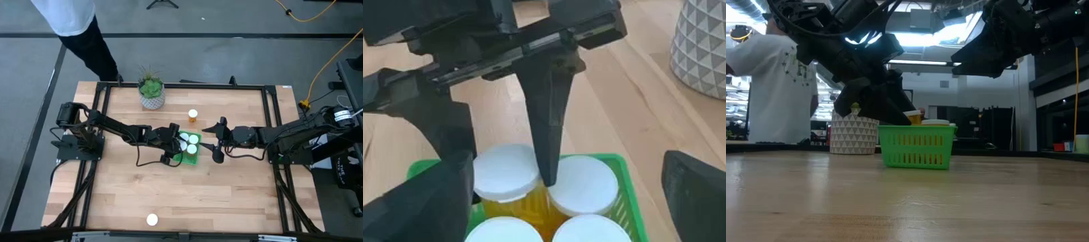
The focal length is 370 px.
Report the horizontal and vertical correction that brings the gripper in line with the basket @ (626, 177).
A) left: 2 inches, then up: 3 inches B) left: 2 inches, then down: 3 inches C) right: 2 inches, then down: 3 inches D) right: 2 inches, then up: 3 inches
C
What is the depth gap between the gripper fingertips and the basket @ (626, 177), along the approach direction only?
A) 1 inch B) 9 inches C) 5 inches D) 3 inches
C
